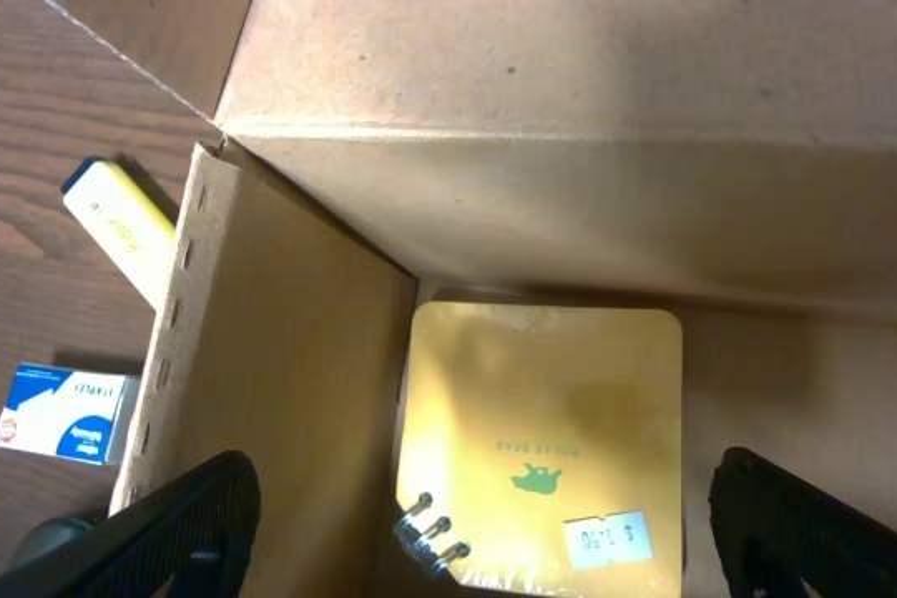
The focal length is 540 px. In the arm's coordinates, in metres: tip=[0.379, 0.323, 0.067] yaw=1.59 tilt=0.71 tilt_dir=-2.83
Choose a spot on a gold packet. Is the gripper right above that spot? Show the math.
Gold packet: pixel (544, 441)
Where the gripper would land: (531, 471)
Error right in the image: about 0.003 m
Error up in the image: about 0.008 m
Image right, in the arm's axes = (cos(yaw), sin(yaw)) = (cos(1.59), sin(1.59)) = (-0.019, 1.000)
Image up, in the arm's axes = (-sin(yaw), cos(yaw)) = (-1.000, -0.019)
Move = error right * image right + error up * image up = 0.003 * (-0.019, 1.000) + 0.008 * (-1.000, -0.019) = (-0.008, 0.003) m
Target = tip + move = (0.379, 0.323) + (-0.008, 0.003) = (0.371, 0.326) m
Distance to move = sqrt((-0.008)^2 + 0.003^2) = 0.009 m
Lined up (within 0.02 m)? 0.009 < 0.02, so yes
